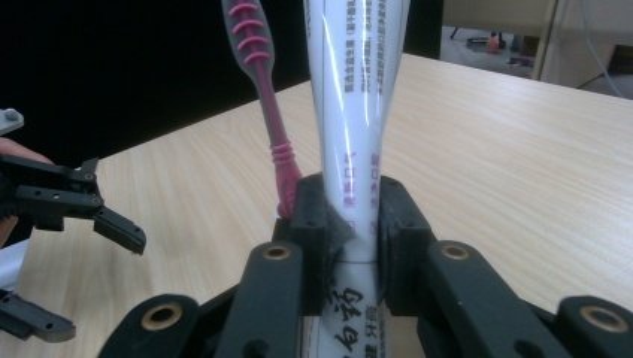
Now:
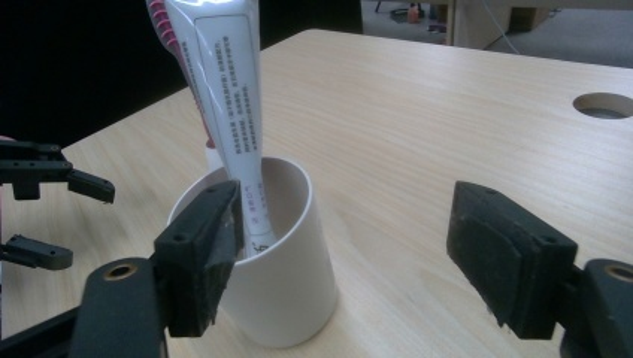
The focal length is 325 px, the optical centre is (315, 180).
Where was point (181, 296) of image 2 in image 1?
on the gripper
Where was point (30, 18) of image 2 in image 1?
[110, 16]
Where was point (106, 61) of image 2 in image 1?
[174, 65]
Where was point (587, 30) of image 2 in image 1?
out of view
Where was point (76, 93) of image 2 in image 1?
[140, 94]
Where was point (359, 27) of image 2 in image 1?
[436, 53]
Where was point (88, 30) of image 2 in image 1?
[162, 32]
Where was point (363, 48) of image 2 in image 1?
[464, 80]
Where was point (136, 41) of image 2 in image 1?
[207, 46]
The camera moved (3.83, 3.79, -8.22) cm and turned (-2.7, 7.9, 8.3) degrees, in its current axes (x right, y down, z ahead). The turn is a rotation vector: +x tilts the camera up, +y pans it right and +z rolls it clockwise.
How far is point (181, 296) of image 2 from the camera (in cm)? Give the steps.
Match in image 1: it moves with the camera, so can't triangulate
Depth ≈ 6.7 cm
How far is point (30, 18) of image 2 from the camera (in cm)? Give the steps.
Match in image 1: (110, 16)
Lens distortion: small
With the camera's turn undone = (110, 16) rotated by (2.7, -7.9, -8.3) degrees = (7, 16)
Disparity in x = 7 − 30 = -23 px
Pixels from centre = 7 − 315 = -308 px
Depth = (focal length × move right − pixels from centre × move ahead) ÷ disparity = (325 × 3.83 − (-308) × (-8.22)) ÷ (-23) = (1244.75 − 2531.76) ÷ (-23) = -1287.01 ÷ (-23) = 56.0 cm
